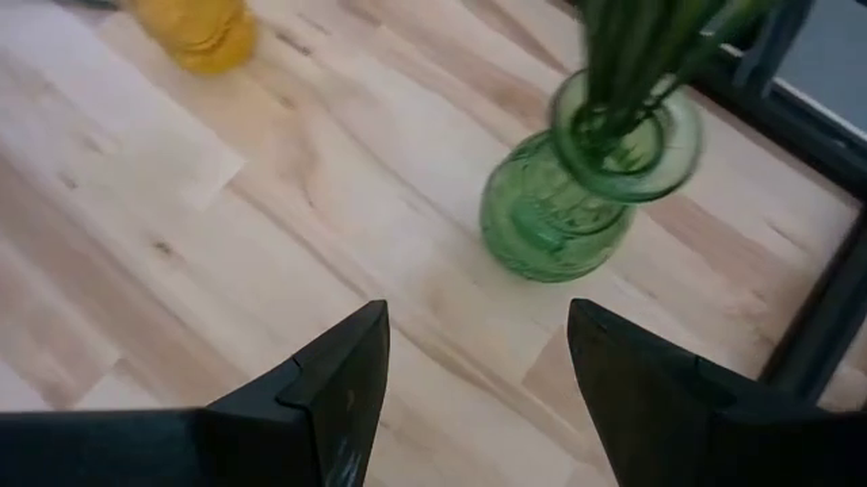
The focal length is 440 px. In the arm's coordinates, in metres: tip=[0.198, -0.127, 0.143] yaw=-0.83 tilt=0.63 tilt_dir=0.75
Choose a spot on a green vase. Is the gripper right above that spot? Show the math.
Green vase: pixel (583, 222)
Going straight down, the gripper lands at: (460, 345)
Gap right in the picture ≈ 0.045 m
Gap up in the picture ≈ 0.044 m
Picture right, in the arm's axes = (cos(yaw), sin(yaw)) = (cos(-0.83), sin(-0.83)) = (0.675, -0.738)
Picture up, in the arm's axes = (-sin(yaw), cos(yaw)) = (0.738, 0.675)
Move = gap right × picture right + gap up × picture up = 0.045 × (0.675, -0.738) + 0.044 × (0.738, 0.675) = (0.063, -0.004) m
Goal = tip + move = (0.198, -0.127) + (0.063, -0.004) = (0.261, -0.131) m
Distance to move = √(0.063² + (-0.004)²) = 0.063 m
Lined up (within 0.02 m)? 0.063 ≥ 0.02, so no
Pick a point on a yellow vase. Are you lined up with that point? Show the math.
Yellow vase: pixel (203, 29)
Going straight down, the gripper lands at: (460, 345)
Gap right in the picture ≈ -0.149 m
Gap up in the picture ≈ 0.177 m
Picture right, in the arm's axes = (cos(yaw), sin(yaw)) = (cos(-0.83), sin(-0.83)) = (0.675, -0.738)
Picture up, in the arm's axes = (-sin(yaw), cos(yaw)) = (0.738, 0.675)
Move = gap right × picture right + gap up × picture up = -0.149 × (0.675, -0.738) + 0.177 × (0.738, 0.675) = (0.030, 0.229) m
Goal = tip + move = (0.198, -0.127) + (0.030, 0.229) = (0.228, 0.102) m
Distance to move = √(0.030² + 0.229²) = 0.231 m
Lined up (within 0.02 m)? 0.231 ≥ 0.02, so no
